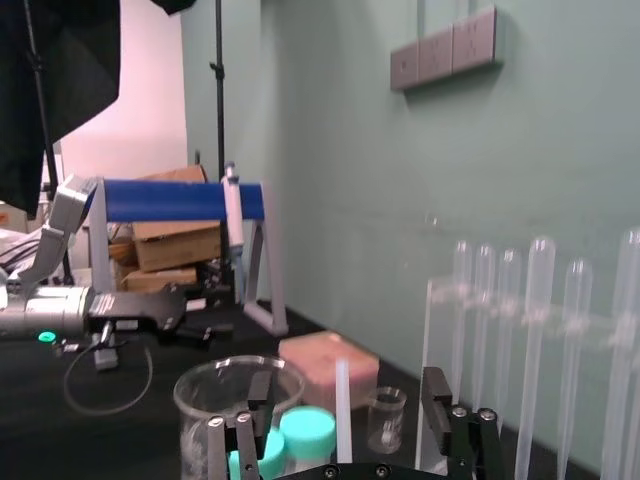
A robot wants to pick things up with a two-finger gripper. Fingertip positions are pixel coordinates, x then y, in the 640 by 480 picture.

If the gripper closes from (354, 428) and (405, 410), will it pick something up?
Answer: Yes

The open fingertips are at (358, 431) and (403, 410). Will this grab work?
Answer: Yes

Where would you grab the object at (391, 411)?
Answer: [[357, 419], [415, 425]]

